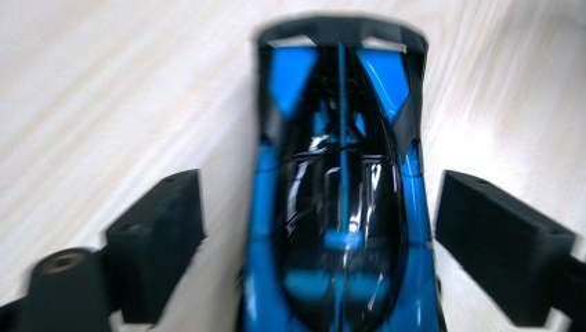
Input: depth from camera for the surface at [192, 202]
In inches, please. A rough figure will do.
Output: 3
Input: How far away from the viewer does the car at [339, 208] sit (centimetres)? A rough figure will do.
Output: 10
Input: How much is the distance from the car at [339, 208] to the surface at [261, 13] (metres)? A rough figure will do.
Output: 0.12
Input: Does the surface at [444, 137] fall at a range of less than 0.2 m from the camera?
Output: yep
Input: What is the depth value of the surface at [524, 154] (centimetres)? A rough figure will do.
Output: 14
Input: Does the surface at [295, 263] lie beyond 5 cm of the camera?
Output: yep
